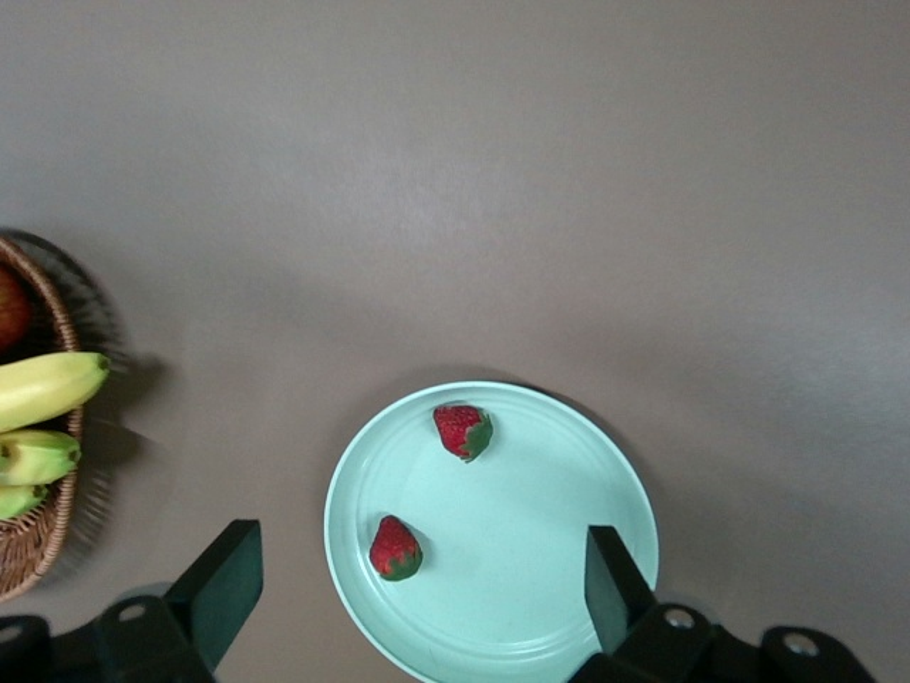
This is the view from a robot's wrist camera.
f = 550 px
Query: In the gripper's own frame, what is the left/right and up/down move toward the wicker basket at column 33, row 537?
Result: You'd move 12.0 in left and 3.9 in down.
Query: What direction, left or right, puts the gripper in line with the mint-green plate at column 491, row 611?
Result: From what I can see, right.
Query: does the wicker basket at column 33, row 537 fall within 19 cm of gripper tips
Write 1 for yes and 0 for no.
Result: 0
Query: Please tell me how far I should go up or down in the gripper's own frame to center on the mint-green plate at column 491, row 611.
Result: Go 4.8 in down.
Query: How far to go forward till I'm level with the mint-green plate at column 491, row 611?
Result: Looks like 6.9 in.
